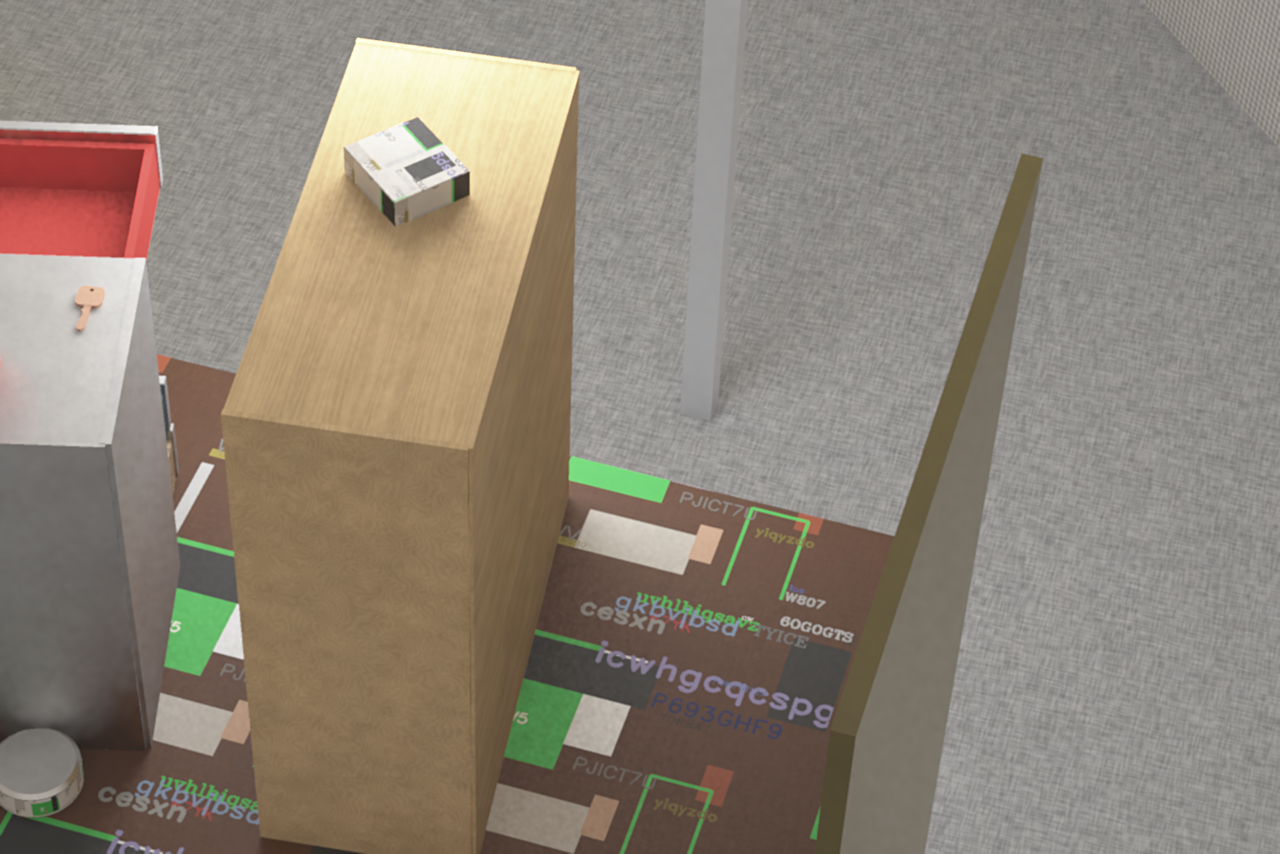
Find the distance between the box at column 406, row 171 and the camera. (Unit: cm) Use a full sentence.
Seen from the camera, the box at column 406, row 171 lies at a depth of 264 cm.
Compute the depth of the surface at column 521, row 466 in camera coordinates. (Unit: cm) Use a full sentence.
Measured from the camera, the surface at column 521, row 466 is 278 cm away.
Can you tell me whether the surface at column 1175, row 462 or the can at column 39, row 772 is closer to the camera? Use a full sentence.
From the camera's viewpoint, the closer of the surface at column 1175, row 462 and the can at column 39, row 772 is the can at column 39, row 772.
